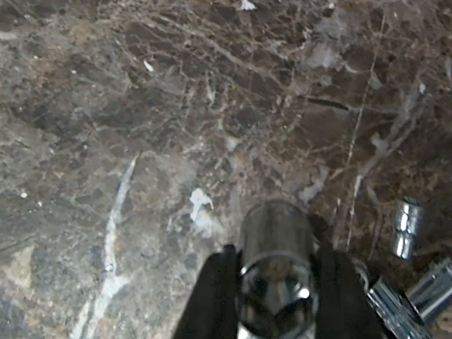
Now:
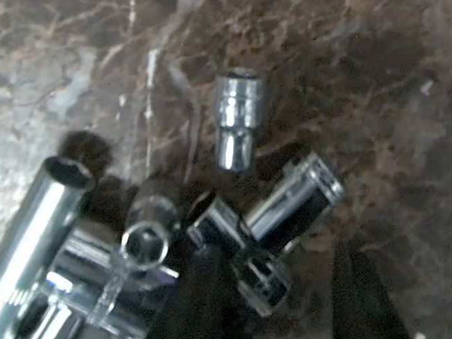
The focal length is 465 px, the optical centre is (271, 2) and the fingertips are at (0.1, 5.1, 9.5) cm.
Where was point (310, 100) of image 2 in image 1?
[448, 226]
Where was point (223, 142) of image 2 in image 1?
[397, 240]
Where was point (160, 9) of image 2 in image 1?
[366, 153]
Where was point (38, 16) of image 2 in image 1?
[302, 144]
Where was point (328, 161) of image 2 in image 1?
out of view
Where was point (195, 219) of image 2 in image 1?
[371, 287]
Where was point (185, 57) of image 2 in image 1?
[377, 183]
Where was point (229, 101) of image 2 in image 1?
[403, 216]
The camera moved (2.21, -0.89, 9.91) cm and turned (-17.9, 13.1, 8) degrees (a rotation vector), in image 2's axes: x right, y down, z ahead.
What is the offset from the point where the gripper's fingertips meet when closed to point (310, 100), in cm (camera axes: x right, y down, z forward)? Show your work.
Same point in image 1: (448, 226)
Lens distortion: small, but non-square pixels can throw off triangulation
Depth by eye ≈ 10.9 cm
Right of the camera ≈ 0.9 cm
Down from the camera ≈ 2.1 cm
Offset = (right, down, depth) − fingertips = (0.9, 2.1, 10.9) − (0.1, 5.1, 9.5) = (0.8, -3.0, 1.4) cm
Between the fingers? no
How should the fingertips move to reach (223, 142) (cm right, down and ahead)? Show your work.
Same point in image 1: (397, 240)
Lens distortion: small, but non-square pixels can throw off triangulation
Depth by eye ≈ 10.0 cm
Right of the camera ≈ -1.0 cm
Down from the camera ≈ 2.8 cm
Offset = (right, down, depth) − fingertips = (-1.0, 2.8, 10.0) − (0.1, 5.1, 9.5) = (-1.1, -2.3, 0.5) cm
Between the fingers? no
